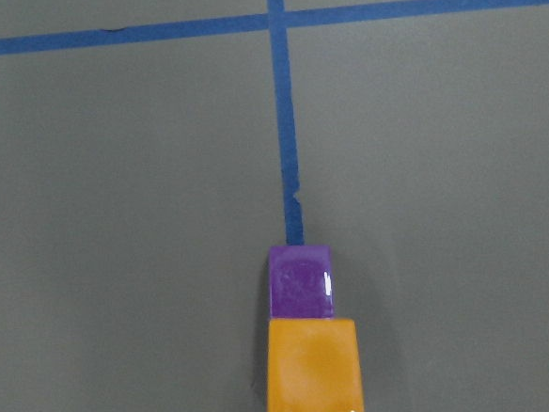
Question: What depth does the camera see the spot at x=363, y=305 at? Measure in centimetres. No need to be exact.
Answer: 24

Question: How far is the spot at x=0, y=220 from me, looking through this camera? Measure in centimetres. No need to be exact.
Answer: 25

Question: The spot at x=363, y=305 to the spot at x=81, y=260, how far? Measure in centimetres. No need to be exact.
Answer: 16

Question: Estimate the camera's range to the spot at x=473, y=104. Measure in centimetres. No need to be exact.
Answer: 25

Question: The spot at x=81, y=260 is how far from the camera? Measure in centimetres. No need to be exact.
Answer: 24

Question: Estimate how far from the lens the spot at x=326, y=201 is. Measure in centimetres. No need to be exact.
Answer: 24

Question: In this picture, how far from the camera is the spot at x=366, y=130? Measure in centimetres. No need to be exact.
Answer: 25

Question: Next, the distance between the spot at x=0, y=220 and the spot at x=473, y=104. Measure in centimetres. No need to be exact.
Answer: 28

